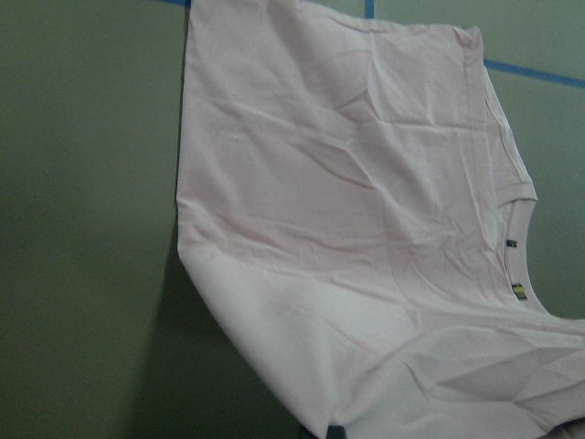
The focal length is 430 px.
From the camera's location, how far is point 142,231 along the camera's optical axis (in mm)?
353

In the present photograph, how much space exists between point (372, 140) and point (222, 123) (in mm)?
145

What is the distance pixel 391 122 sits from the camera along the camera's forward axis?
0.42m

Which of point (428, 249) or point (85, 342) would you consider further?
point (428, 249)

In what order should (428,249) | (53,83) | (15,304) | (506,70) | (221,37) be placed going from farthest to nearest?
(506,70), (428,249), (221,37), (53,83), (15,304)

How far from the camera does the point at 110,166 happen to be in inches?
13.85

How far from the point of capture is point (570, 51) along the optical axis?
0.51m

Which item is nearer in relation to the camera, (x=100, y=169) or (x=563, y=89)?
(x=100, y=169)

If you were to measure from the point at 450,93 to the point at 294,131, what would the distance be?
17.9 centimetres

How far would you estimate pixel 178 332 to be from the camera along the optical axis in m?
0.35

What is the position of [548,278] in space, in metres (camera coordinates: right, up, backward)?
(0.276, -0.061, -0.458)

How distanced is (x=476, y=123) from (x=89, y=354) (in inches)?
16.91

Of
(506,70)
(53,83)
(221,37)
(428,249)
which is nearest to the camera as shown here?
(53,83)

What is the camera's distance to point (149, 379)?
34.3 centimetres

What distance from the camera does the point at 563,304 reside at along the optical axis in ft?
1.50

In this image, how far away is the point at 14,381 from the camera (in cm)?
31.8

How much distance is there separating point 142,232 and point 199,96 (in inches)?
5.13

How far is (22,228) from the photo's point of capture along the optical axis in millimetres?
331

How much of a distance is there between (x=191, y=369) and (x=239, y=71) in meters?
0.27

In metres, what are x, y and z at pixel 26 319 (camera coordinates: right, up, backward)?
(-0.205, -0.075, -0.325)

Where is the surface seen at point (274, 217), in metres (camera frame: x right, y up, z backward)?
(-0.016, 0.004, -0.382)

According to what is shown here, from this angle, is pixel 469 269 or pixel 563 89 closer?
pixel 469 269

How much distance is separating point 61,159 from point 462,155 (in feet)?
1.24
